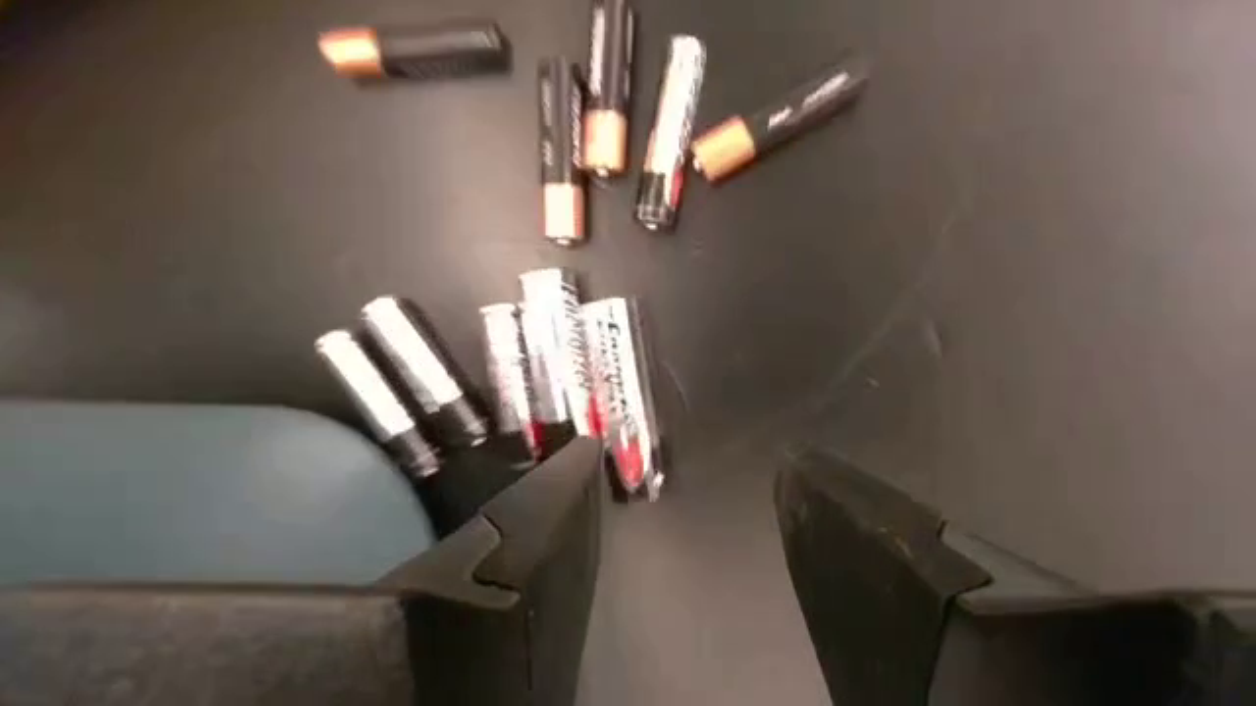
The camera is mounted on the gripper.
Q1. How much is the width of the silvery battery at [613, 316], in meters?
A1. ~0.013 m

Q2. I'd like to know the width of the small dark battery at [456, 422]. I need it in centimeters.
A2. ~1.3 cm

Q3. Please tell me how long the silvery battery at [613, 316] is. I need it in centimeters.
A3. ~5.0 cm

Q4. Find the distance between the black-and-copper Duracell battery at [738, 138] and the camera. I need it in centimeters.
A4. ~14.7 cm

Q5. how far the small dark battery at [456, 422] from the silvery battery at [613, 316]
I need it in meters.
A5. ~0.050 m

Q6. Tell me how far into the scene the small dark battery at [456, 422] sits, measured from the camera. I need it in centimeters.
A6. ~16.4 cm

